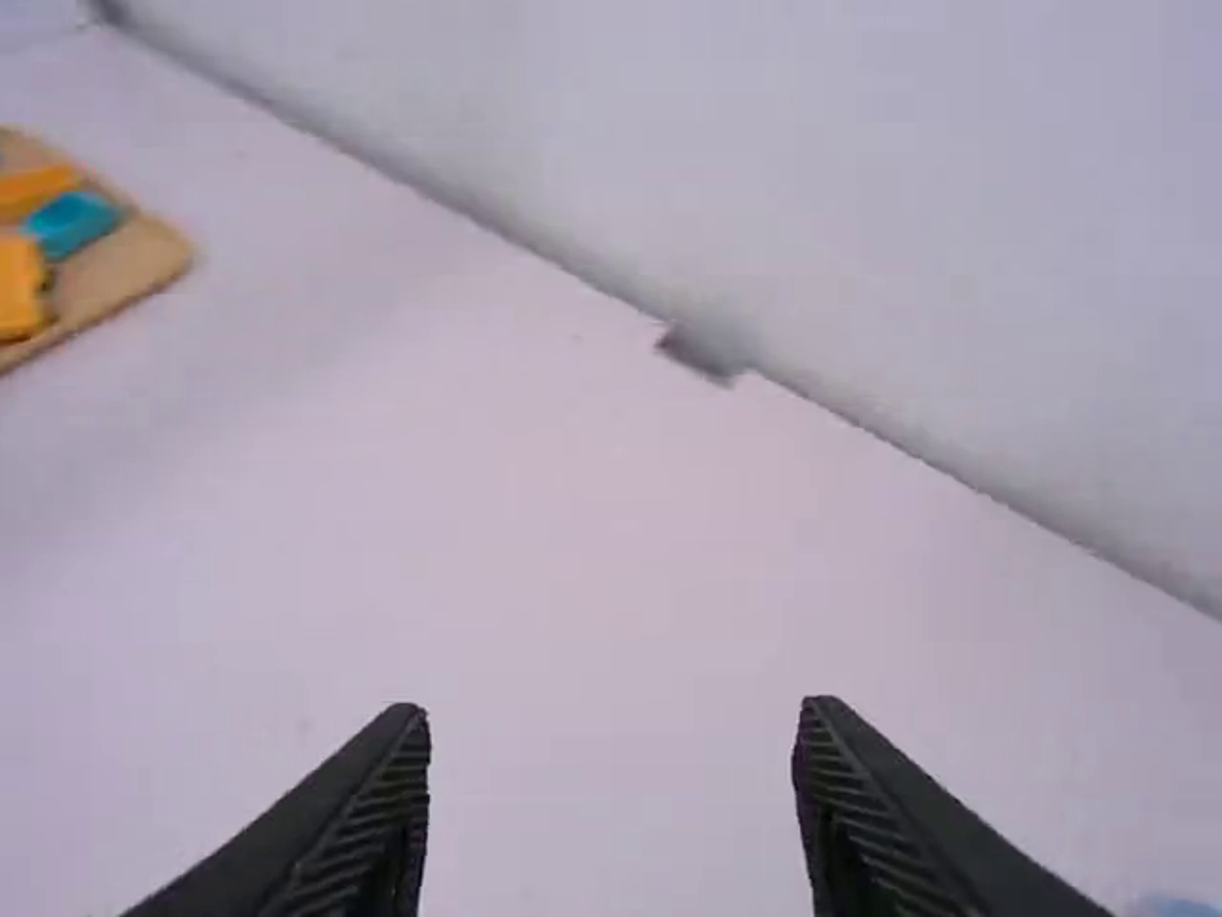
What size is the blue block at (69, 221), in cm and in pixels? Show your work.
Physical span: about 5.5 cm
Endpoints: (39, 240), (105, 201)
Span in pixels = sqrt((105 - 39)^2 + (240 - 201)^2) = 77 px
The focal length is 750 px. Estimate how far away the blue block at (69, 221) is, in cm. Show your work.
Distance = focal length * physical span / span in pixels = 750 * 5.5 / 77 = 53.6 cm
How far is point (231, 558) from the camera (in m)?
0.43
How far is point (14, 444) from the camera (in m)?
0.46
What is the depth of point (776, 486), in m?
0.51
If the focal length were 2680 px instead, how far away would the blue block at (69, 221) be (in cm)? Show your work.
Distance = focal length * physical span / span in pixels = 2680 * 5.5 / 77 = 191.4 cm
